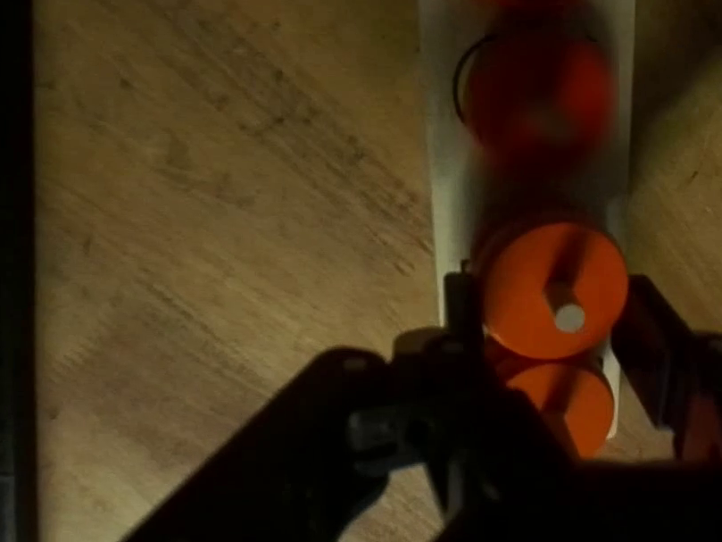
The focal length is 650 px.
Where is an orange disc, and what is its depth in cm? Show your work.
Position in the image: (556, 279)
Endpoints: (544, 224), (565, 357)
Size in the image = √((565 - 544)² + (357 - 224)²) = 135 px
True size ≈ 3.4 cm
Distance from the camera = focal length · true size / size in the image = 650 · 3.4 / 135 = 16.4 cm
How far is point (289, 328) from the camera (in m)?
0.196
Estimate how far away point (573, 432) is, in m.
0.172
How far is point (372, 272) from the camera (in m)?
0.192
